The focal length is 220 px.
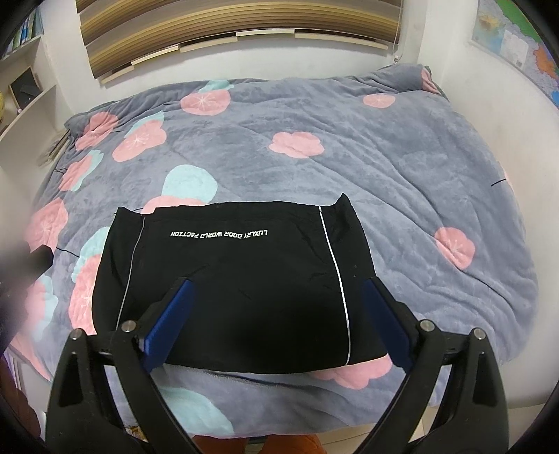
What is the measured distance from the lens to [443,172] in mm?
432

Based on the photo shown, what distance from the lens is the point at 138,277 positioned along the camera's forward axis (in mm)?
360

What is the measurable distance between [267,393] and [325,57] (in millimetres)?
1112

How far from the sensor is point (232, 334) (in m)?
0.307

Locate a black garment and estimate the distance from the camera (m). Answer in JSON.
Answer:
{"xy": [245, 279], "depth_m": 0.359}

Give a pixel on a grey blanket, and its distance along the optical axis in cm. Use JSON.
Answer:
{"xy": [384, 147], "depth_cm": 55.0}

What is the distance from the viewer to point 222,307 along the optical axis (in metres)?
0.331

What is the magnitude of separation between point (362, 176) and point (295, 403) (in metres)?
0.523

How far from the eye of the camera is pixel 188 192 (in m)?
0.545

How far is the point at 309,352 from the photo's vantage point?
290 millimetres

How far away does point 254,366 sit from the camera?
0.281 m

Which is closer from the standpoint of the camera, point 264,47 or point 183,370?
point 183,370

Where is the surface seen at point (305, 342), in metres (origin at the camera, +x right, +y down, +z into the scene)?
(0.042, 0.178, 0.299)

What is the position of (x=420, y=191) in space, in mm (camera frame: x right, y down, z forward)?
(358, -90, 457)

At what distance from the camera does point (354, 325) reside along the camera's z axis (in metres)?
0.310

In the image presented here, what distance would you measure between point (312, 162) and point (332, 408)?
0.570 meters

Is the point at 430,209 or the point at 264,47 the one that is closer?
the point at 430,209

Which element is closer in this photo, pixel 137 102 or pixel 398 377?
pixel 398 377

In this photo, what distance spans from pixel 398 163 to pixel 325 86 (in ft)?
1.464
